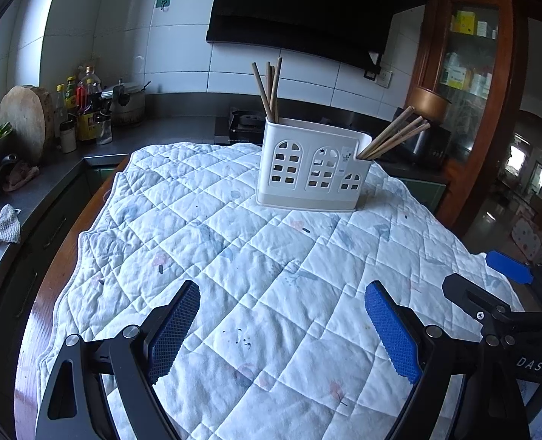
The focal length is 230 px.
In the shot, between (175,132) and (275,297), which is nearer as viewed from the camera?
(275,297)

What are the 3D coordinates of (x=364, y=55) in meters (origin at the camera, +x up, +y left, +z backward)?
(0.867, -0.479, -0.925)

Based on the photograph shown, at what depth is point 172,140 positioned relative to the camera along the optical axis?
0.694 m

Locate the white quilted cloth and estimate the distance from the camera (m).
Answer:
[242, 263], 0.286 m

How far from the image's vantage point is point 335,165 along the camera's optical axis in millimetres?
366

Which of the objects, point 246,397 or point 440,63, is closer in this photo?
point 246,397

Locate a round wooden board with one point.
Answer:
(23, 121)

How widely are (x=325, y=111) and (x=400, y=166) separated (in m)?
0.519

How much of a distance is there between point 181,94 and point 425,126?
103.9 centimetres

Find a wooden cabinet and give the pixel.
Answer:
(465,70)

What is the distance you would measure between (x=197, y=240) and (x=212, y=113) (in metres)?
0.925

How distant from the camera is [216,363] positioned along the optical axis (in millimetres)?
178

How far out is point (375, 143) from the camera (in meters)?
0.334

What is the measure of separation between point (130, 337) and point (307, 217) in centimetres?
34.4

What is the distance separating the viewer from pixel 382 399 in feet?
0.506

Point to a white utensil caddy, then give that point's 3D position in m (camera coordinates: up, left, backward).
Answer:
(312, 166), at (0.085, -0.066, -0.363)

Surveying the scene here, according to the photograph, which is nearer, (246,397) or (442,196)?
(246,397)

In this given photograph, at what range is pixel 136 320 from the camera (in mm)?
196

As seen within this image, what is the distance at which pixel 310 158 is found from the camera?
0.354m

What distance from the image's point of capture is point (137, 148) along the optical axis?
0.621 meters

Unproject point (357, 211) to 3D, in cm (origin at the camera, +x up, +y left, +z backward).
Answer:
(1.7, -17.0, -43.8)
